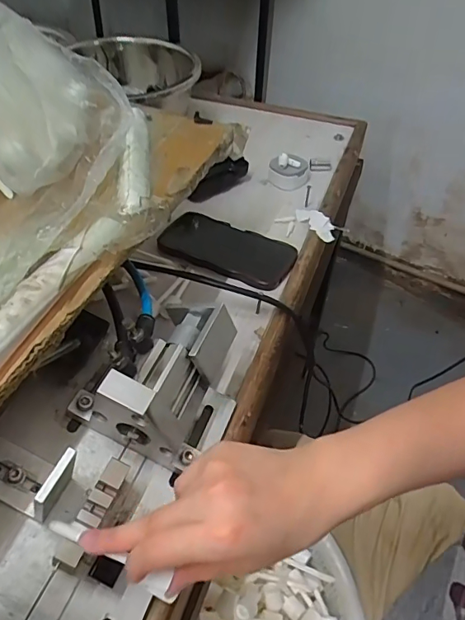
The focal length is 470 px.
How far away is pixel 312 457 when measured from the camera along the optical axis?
0.951ft

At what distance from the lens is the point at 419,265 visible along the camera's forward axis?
1586 millimetres

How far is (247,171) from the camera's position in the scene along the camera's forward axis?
0.717m

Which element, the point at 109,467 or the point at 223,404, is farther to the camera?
the point at 223,404

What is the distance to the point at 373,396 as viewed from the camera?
133.9 cm

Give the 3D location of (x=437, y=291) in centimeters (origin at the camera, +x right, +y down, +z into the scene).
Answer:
(67.8, -6.1, 153.9)

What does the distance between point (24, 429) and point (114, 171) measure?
233 mm

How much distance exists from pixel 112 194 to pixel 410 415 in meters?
0.301

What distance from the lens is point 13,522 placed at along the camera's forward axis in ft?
1.036

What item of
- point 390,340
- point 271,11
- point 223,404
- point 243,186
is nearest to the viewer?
point 223,404

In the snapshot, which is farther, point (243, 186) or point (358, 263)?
point (358, 263)

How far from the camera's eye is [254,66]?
1.453 m

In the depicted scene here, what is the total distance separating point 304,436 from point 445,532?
0.239 metres

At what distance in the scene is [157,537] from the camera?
0.854ft

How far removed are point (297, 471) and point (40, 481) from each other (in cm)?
18.2

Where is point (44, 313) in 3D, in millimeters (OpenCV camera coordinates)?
(-125, 2, 308)

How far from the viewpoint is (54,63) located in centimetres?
40.7

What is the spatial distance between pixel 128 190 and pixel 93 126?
102mm

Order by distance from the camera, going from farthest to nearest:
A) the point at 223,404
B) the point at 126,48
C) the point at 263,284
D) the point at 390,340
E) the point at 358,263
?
the point at 358,263 → the point at 390,340 → the point at 126,48 → the point at 263,284 → the point at 223,404

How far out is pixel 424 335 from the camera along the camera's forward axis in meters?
1.519

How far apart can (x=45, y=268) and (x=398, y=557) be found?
428 millimetres

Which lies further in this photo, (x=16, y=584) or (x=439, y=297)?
(x=439, y=297)

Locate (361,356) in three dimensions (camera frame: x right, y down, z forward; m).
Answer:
(0.401, 0.145, 1.446)
